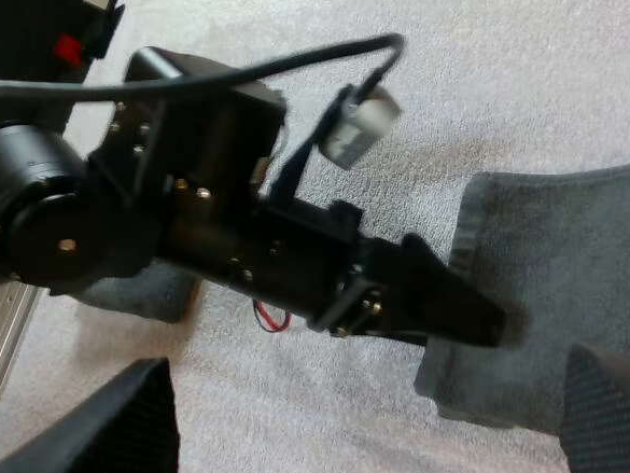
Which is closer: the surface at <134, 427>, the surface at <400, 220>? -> That's the surface at <134, 427>.
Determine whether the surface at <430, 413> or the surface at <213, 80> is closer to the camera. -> The surface at <213, 80>, I think.
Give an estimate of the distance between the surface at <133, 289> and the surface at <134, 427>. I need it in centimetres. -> Roughly 46.1 cm.
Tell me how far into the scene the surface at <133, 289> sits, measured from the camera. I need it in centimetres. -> The surface at <133, 289> sits about 53.8 cm away.
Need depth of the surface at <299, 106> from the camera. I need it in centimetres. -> Estimated at 57.1 cm.
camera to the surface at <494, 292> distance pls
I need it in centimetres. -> Looks like 40.7 cm.
